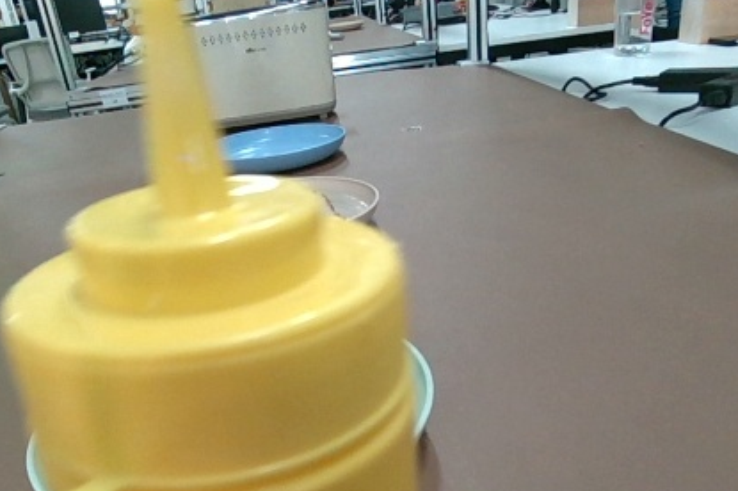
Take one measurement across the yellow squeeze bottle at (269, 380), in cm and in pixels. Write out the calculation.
Actual span ≈ 5.7 cm
Opposite edges: (21, 392), (410, 374)
Apparent span = √((410 - 21)² + (392 - 374)²) = 389 px
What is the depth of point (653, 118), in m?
0.901
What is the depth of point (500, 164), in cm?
77.8
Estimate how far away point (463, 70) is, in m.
1.501
